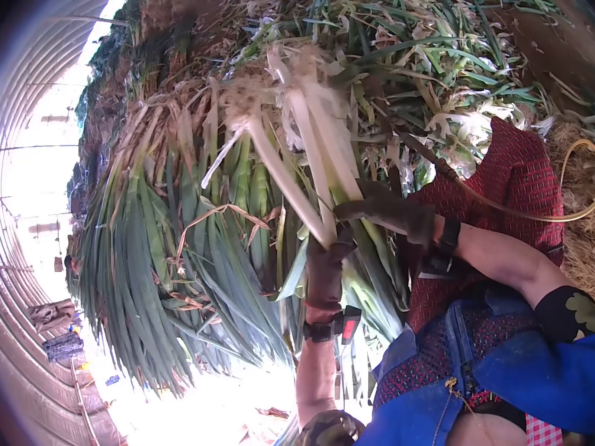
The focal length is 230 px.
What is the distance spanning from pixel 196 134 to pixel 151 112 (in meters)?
0.192

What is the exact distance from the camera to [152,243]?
538 millimetres

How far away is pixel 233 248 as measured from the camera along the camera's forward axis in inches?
21.66

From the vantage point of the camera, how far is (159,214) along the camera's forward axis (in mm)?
574

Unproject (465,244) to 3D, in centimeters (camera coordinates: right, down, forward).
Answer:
(23.0, 2.9, 25.3)

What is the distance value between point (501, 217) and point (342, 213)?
29.9 cm

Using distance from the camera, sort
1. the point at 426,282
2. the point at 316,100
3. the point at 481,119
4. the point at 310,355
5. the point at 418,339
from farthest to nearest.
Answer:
the point at 481,119 → the point at 426,282 → the point at 310,355 → the point at 316,100 → the point at 418,339

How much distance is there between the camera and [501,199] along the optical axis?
0.927 ft

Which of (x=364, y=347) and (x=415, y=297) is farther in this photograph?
(x=364, y=347)

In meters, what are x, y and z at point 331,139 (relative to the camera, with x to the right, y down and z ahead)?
(0.049, -0.124, 0.322)

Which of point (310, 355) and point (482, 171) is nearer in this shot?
point (310, 355)

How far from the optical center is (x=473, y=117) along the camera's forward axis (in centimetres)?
52.2

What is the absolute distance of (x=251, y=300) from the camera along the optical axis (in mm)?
548

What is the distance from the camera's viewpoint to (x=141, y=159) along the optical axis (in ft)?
1.745

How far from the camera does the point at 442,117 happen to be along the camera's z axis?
1.760 feet

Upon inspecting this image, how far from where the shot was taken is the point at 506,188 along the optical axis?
0.264m

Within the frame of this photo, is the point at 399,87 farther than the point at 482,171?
Yes

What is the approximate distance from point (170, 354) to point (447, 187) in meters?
0.763

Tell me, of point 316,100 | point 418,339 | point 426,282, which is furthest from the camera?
point 426,282

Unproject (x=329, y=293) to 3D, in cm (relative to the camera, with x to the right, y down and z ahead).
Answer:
(4.7, 10.6, 33.5)

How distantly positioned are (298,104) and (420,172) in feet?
1.709

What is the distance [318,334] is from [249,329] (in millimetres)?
338

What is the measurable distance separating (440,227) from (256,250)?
42.3 centimetres
